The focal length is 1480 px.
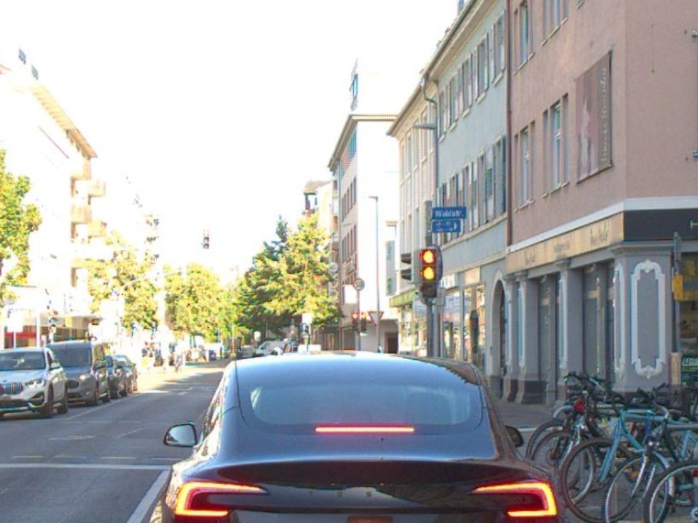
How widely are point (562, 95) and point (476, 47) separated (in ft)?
41.9

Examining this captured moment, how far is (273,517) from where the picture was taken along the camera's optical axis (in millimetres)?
5739

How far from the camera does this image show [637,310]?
27.4m

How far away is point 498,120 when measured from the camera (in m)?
42.3

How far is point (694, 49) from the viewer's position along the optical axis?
27.4 meters

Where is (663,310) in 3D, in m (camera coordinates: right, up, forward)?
(5.76, -0.86, 27.28)

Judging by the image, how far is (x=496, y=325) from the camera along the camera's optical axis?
43.2 m

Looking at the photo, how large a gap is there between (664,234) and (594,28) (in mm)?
5144

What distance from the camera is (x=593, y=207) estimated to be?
30296 millimetres

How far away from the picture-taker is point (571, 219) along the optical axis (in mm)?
32673

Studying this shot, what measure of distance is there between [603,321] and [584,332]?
7.15ft

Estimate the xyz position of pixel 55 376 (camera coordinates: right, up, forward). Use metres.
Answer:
(-6.80, -2.54, 34.07)

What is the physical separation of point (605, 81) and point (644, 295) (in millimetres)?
4398

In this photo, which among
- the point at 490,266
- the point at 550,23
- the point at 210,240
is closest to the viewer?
the point at 550,23

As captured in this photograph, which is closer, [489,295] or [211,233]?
[489,295]

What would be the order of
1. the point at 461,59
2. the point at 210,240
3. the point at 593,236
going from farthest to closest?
the point at 210,240 > the point at 461,59 > the point at 593,236

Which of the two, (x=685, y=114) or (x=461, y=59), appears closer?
(x=685, y=114)

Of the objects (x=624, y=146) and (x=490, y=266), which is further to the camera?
(x=490, y=266)

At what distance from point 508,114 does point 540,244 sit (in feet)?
18.4

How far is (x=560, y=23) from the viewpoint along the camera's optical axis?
114 ft

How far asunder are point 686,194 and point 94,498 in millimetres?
15824

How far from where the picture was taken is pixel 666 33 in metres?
27.6

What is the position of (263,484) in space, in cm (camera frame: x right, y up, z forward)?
(-33, -83, 574)
